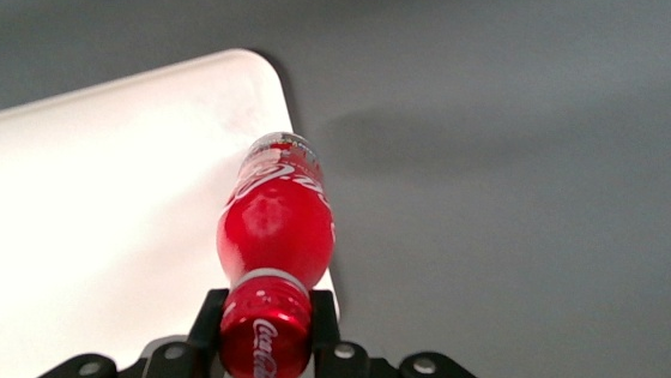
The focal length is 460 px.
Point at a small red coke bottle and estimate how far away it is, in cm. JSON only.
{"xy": [273, 223], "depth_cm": 17.1}
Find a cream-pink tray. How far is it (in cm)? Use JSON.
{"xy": [60, 229], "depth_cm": 40.5}
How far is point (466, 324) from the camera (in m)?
0.409
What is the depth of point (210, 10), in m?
0.359
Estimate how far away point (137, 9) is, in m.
0.362
